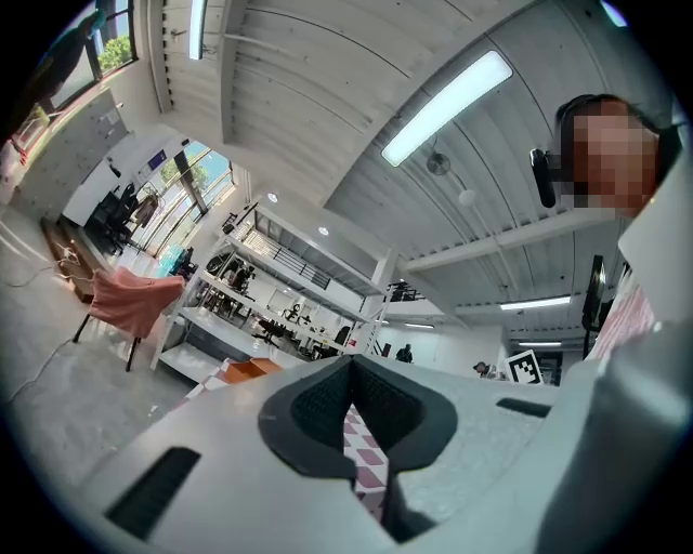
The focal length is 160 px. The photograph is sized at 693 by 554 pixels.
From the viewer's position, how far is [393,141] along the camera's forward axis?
111.2cm

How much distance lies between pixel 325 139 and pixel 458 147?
4.882ft

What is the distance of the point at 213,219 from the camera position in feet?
18.894

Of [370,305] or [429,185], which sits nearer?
[429,185]

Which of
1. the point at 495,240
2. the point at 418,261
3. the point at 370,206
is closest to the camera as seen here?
the point at 495,240

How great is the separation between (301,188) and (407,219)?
170.5 cm

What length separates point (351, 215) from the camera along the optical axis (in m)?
2.710

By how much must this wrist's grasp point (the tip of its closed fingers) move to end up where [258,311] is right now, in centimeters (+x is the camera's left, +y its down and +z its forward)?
(85.9, 29.0, 132.2)

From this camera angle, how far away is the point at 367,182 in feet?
6.581

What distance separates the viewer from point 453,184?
4.963 ft

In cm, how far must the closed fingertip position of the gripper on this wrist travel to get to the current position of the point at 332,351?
360.2

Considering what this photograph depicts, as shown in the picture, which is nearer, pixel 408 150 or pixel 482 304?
pixel 408 150

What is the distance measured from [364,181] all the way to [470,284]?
2772mm

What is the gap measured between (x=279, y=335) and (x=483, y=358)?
5089 millimetres

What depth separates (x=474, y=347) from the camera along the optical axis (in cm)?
362.1

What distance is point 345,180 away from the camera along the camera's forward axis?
6.922ft

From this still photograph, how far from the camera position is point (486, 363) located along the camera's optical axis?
3170mm

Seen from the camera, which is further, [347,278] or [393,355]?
[393,355]

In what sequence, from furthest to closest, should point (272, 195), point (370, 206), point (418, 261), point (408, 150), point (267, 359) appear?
point (272, 195) → point (418, 261) → point (370, 206) → point (408, 150) → point (267, 359)

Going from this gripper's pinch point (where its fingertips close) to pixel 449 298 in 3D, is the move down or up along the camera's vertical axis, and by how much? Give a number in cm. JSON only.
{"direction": "down", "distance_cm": 51.2}

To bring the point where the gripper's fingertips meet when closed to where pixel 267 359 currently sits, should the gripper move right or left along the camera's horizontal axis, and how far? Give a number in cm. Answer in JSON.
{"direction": "left", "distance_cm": 40.6}

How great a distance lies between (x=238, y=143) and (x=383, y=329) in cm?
702.7

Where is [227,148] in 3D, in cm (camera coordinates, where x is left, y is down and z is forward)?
(193.7, -205.4, 190.1)

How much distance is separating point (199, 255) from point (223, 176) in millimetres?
3448

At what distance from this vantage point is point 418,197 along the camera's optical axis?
1877 mm

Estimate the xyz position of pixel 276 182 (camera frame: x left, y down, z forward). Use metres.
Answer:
(1.106, -1.453, 2.243)

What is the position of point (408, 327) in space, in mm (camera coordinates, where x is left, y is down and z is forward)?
(-2221, 1901, 5601)
